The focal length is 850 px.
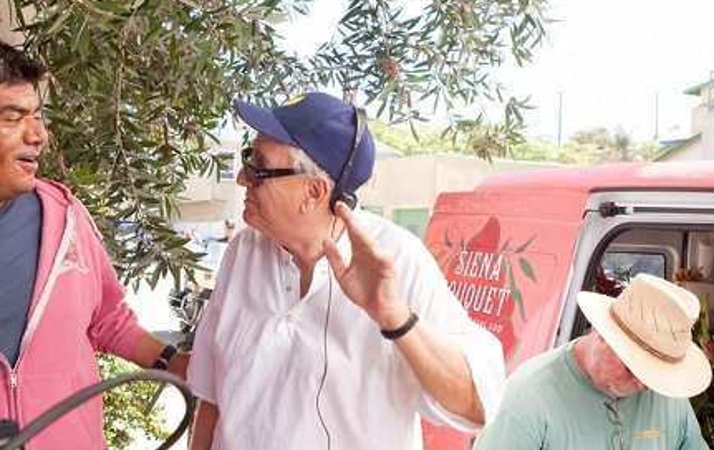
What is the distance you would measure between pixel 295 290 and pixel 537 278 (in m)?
1.92

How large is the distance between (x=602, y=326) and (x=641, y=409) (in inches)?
11.0

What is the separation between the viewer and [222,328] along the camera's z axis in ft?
6.73

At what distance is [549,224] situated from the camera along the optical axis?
3.71m

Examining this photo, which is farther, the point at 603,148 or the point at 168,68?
the point at 603,148

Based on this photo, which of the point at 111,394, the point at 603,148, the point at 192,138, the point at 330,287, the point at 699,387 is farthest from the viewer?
the point at 603,148

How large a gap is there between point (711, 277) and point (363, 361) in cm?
365

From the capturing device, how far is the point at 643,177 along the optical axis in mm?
3519

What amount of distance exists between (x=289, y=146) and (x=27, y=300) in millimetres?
787

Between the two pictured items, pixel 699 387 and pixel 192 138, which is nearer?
pixel 699 387

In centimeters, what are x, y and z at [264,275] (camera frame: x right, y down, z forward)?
(-22, 12, 204)

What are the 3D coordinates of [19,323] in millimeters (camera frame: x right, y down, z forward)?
(-835, 244, 2045)

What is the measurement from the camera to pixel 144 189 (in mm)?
2661

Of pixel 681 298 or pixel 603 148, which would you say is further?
pixel 603 148

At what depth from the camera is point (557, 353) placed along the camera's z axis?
273 cm

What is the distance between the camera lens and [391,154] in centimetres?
2308

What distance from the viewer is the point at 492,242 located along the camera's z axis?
3.97 meters

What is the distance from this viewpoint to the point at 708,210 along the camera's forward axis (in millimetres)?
3241

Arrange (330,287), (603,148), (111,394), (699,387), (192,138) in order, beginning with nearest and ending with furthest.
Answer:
(330,287) → (699,387) → (192,138) → (111,394) → (603,148)

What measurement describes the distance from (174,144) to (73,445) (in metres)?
1.44

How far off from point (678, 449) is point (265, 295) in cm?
154

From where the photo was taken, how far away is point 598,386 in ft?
8.38

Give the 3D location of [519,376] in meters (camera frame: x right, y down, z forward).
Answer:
(0.51, 0.48, 2.68)
